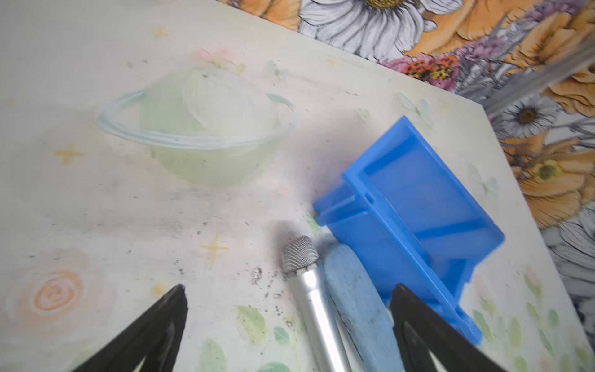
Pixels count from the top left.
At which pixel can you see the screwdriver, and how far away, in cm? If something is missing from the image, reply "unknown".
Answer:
unknown
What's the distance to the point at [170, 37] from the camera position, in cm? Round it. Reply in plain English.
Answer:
The distance between the lens and the point at [170, 37] is 34 centimeters.
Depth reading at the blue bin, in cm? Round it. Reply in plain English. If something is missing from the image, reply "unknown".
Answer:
In camera coordinates, the blue bin has a depth of 35 centimeters.
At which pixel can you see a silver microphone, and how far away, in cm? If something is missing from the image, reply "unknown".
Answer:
[309, 290], 23 centimeters
